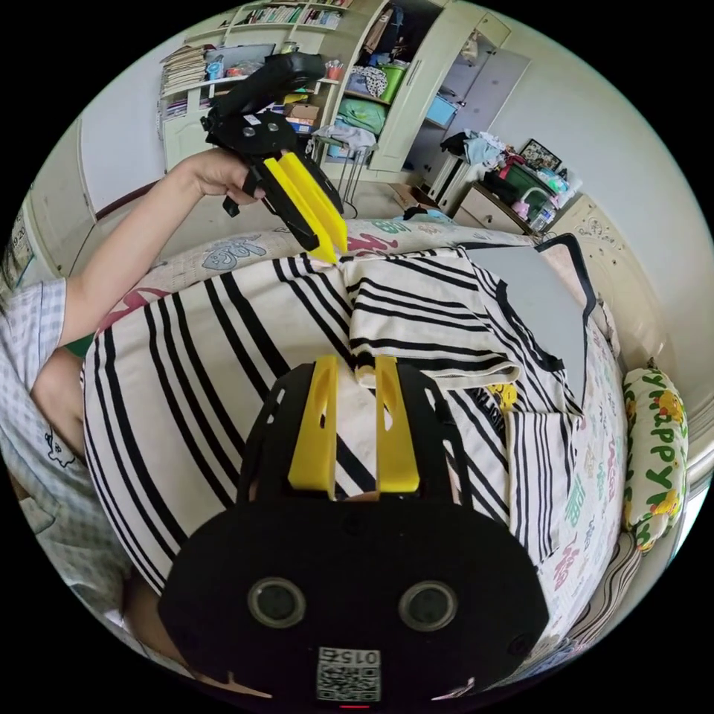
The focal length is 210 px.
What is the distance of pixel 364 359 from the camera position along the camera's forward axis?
18.6 centimetres

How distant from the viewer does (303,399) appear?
0.088 metres

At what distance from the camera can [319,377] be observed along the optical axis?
0.099 meters

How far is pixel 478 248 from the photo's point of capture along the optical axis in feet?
1.521

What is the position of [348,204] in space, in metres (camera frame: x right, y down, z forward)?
(-0.072, -1.142, 1.280)

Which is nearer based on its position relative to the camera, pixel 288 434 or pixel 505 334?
pixel 288 434

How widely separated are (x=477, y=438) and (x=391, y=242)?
1.118 ft

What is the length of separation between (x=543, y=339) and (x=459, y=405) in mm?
371

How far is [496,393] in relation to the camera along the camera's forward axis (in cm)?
22.7

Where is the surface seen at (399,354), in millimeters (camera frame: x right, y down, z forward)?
(41, -8, 208)

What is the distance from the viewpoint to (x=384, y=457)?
0.066m

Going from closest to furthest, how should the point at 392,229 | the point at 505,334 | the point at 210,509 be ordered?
1. the point at 210,509
2. the point at 505,334
3. the point at 392,229

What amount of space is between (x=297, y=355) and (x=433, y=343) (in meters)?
0.148

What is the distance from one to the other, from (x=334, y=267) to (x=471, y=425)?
0.816 feet

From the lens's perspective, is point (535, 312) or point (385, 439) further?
point (535, 312)

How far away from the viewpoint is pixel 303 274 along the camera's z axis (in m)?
0.236

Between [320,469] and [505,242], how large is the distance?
37.39 inches

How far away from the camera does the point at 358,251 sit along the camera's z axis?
299 mm

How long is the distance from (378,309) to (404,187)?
1911 millimetres

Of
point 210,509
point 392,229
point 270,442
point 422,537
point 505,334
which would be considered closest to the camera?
point 422,537

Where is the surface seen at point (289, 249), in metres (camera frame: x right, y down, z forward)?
(-0.100, -0.163, 0.270)

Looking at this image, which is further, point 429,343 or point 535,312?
point 535,312

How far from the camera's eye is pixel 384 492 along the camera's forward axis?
0.189 ft
